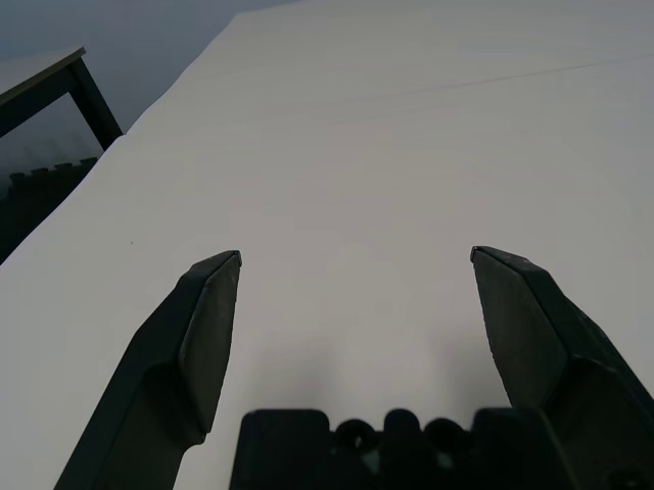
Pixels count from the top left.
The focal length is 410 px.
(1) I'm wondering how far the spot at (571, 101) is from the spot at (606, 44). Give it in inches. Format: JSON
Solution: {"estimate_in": 5.6}
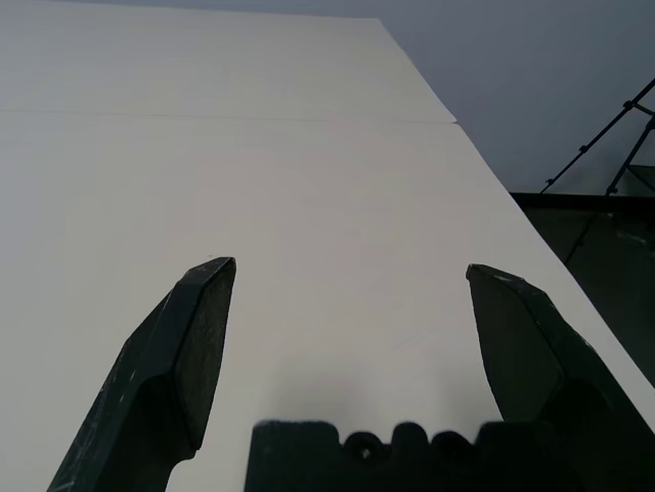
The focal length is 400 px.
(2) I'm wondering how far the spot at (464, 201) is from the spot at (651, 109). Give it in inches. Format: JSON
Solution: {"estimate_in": 56.7}
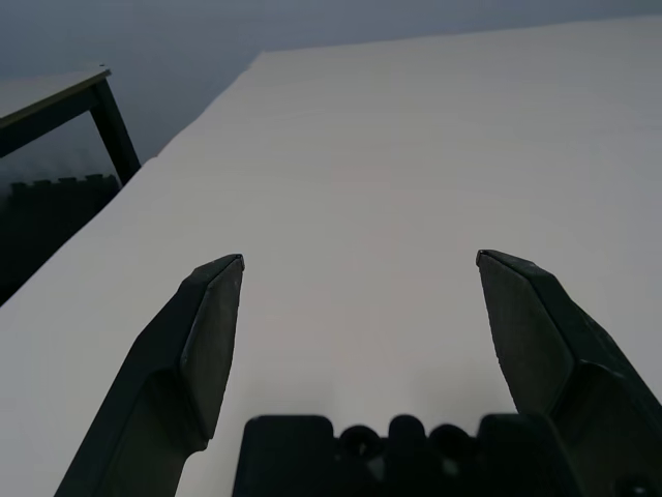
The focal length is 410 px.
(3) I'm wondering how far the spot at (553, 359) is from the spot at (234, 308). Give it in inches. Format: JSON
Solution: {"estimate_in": 3.1}
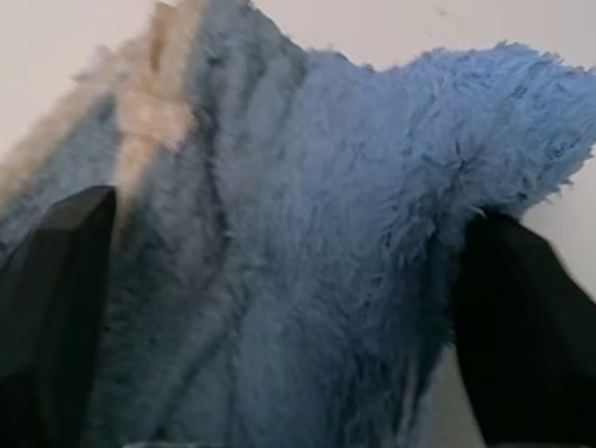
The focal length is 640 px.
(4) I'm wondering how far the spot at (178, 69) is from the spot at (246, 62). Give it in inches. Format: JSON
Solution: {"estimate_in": 0.6}
